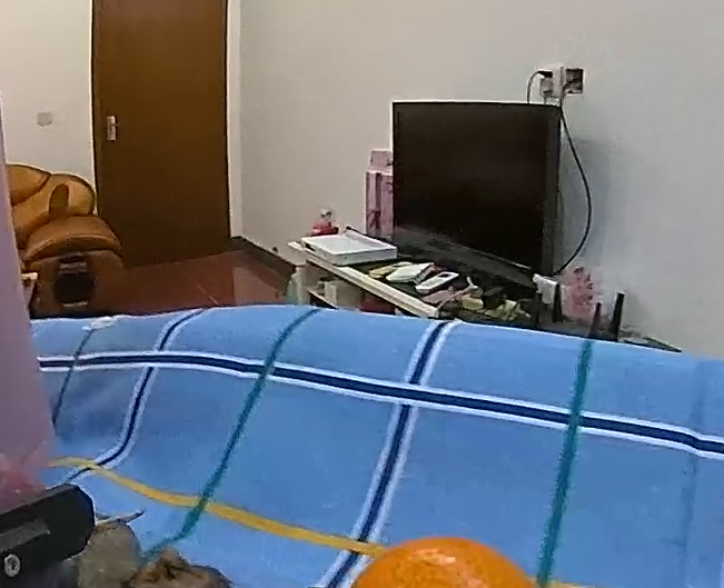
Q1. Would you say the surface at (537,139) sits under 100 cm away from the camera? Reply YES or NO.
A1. NO

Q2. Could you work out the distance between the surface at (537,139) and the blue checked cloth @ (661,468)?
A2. Roughly 151.5 cm.

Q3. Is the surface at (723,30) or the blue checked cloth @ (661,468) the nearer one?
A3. The blue checked cloth @ (661,468) sits closer.

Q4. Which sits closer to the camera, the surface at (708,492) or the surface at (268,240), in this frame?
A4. the surface at (708,492)

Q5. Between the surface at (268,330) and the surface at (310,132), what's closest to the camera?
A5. the surface at (268,330)

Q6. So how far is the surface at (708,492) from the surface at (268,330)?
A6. It's about 23.9 cm.

